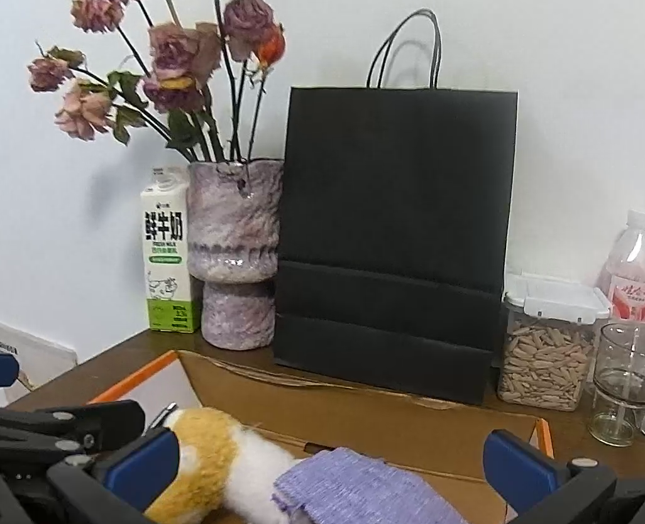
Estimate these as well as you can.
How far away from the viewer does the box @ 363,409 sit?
I'd estimate 364 millimeters.
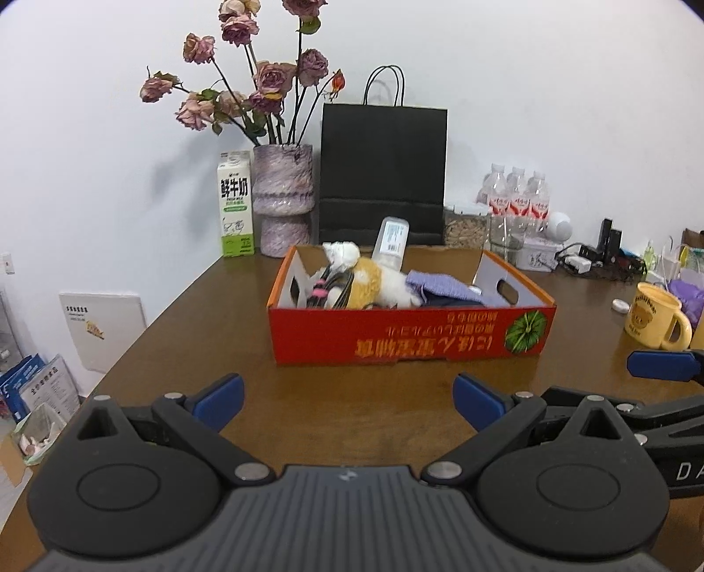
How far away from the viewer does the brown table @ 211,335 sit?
I'd estimate 403 millimeters.
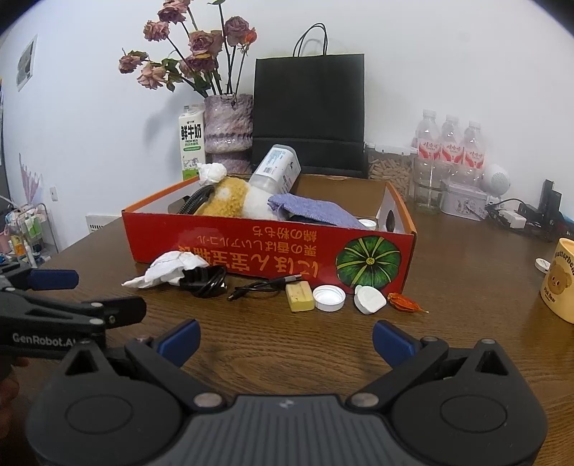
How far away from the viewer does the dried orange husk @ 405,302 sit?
I'd estimate 228 millimeters.
